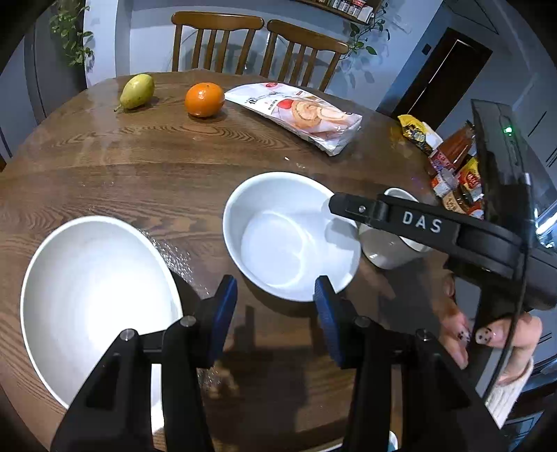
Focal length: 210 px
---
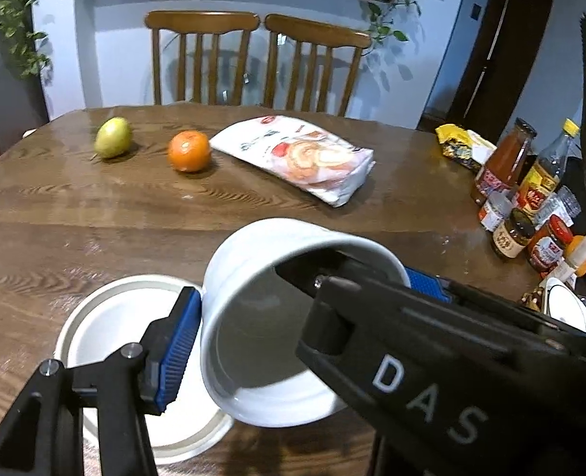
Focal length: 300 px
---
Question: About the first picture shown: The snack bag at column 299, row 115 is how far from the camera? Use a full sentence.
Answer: The camera is separated from the snack bag at column 299, row 115 by 27.6 cm.

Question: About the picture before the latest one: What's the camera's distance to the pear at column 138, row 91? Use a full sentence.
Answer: The pear at column 138, row 91 appears at a camera distance of 22.5 cm.

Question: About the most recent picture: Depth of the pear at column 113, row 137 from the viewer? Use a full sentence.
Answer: The z-distance from the camera to the pear at column 113, row 137 is 33.8 cm.

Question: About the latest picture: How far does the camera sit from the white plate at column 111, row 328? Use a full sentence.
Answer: From the lens, the white plate at column 111, row 328 is about 18.1 cm away.

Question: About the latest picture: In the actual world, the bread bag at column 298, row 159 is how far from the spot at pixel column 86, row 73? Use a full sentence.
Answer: The vector from the bread bag at column 298, row 159 to the spot at pixel column 86, row 73 has a length of 123.7 cm.

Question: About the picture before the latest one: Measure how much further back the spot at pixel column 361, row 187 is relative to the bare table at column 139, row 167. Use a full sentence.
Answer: The front-to-back separation from the bare table at column 139, row 167 back to the spot at pixel column 361, row 187 is 9.2 cm.

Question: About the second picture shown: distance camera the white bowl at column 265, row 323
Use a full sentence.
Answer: The distance between the lens and the white bowl at column 265, row 323 is 14.3 cm.

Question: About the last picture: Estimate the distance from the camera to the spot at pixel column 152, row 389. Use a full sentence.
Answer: By my estimate, the spot at pixel column 152, row 389 is 6.3 cm from the camera.

